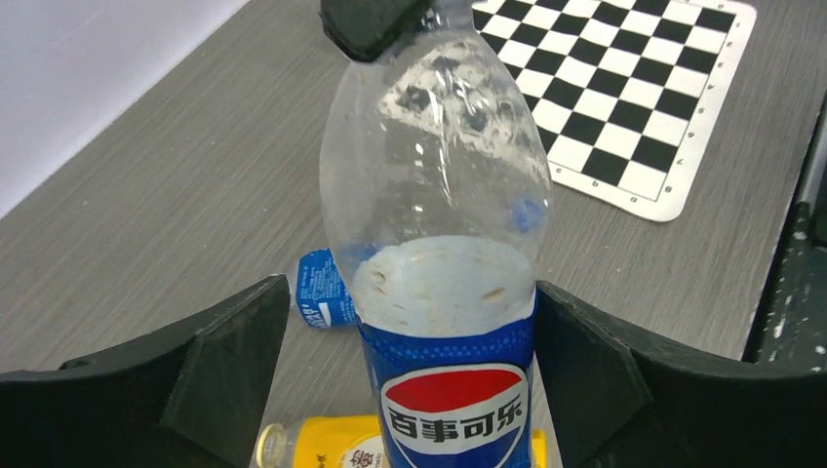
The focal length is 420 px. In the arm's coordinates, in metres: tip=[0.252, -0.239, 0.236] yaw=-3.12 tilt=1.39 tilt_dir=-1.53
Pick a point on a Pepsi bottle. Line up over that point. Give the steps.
Pepsi bottle: pixel (435, 163)
Going straight down, the gripper lands at: (404, 286)
Error right in the picture ≈ 0.016 m
Error up in the picture ≈ 0.000 m
Picture right, in the arm's axes = (cos(yaw), sin(yaw)) = (cos(-3.12), sin(-3.12)) = (-1.000, -0.022)
Picture up, in the arm's axes = (-sin(yaw), cos(yaw)) = (0.022, -1.000)
Move = error right · picture right + error up · picture up = 0.016 · (-1.000, -0.022) + 0.000 · (0.022, -1.000) = (-0.016, 0.000) m
Goal = tip + move = (0.252, -0.239) + (-0.016, 0.000) = (0.236, -0.239) m
Distance to move = √((-0.016)² + 0.000²) = 0.016 m
Lined up before the move (within 0.02 m)? 0.016 < 0.02, so yes
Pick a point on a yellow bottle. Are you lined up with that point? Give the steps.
Yellow bottle: pixel (323, 443)
Going straight down, the gripper lands at: (404, 286)
Error right in the picture ≈ -0.082 m
Error up in the picture ≈ -0.039 m
Picture right, in the arm's axes = (cos(yaw), sin(yaw)) = (cos(-3.12), sin(-3.12)) = (-1.000, -0.022)
Picture up, in the arm's axes = (-sin(yaw), cos(yaw)) = (0.022, -1.000)
Move = error right · picture right + error up · picture up = -0.082 · (-1.000, -0.022) + (-0.039) · (0.022, -1.000) = (0.081, 0.041) m
Goal = tip + move = (0.252, -0.239) + (0.081, 0.041) = (0.333, -0.198) m
Distance to move = √(0.081² + 0.041²) = 0.091 m
Lined up (within 0.02 m)? 0.091 ≥ 0.02, so no
